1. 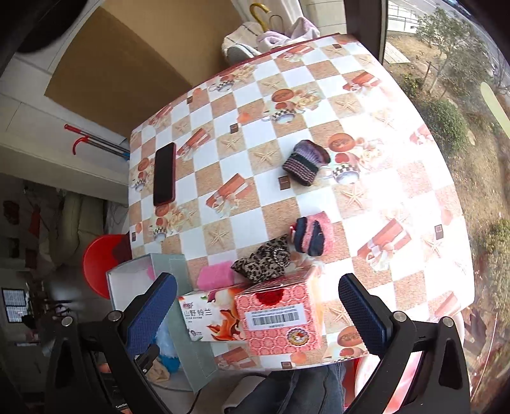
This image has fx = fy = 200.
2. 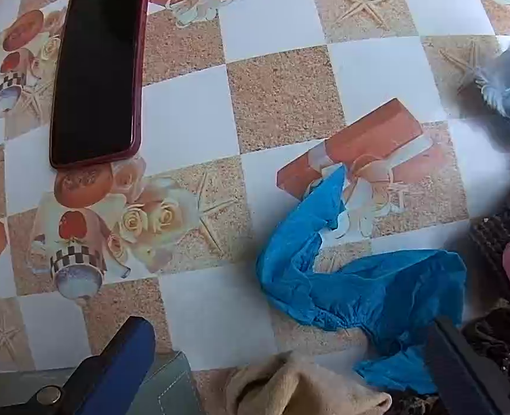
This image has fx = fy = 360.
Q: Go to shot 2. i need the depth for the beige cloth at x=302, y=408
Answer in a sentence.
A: The camera is 13.6 cm from the beige cloth at x=302, y=408.
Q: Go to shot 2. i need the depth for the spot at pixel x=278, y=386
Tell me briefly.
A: Looks like 13.6 cm.
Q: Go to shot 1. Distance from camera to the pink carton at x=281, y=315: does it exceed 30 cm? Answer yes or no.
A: no
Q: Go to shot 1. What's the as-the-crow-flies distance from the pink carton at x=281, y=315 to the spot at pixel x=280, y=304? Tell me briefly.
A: Straight line: 1.2 cm.
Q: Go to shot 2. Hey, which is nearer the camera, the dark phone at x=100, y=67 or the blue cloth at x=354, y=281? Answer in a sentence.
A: It looks like the blue cloth is nearer.
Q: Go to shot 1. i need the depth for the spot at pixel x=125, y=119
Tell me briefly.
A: About 73.0 cm from the camera.
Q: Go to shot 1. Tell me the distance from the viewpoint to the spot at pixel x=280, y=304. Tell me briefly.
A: Roughly 17.6 cm from the viewpoint.
